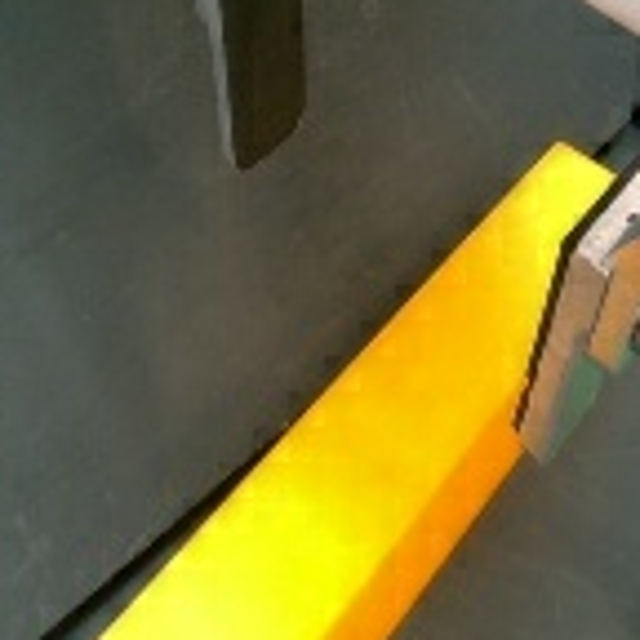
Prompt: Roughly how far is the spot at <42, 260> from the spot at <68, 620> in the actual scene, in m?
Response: about 0.076 m

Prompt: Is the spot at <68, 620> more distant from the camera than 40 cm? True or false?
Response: false

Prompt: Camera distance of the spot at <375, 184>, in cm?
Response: about 23.1 cm

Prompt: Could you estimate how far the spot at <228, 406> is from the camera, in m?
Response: about 0.208 m

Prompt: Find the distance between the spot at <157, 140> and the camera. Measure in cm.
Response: about 20.2 cm

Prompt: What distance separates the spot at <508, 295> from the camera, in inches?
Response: about 7.9 in

